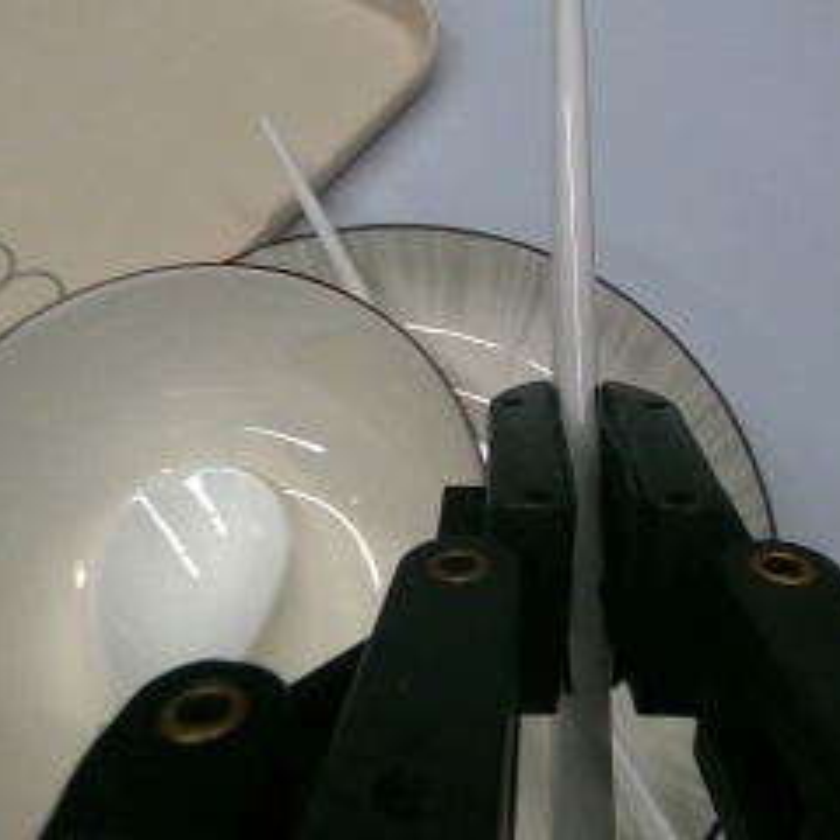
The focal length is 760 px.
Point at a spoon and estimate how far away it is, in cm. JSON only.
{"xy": [194, 561], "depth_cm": 17.3}
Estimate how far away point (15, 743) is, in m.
0.15
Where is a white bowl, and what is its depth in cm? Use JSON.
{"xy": [204, 365], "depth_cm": 16.4}
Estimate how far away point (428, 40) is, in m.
0.27
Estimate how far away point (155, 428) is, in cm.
17.1
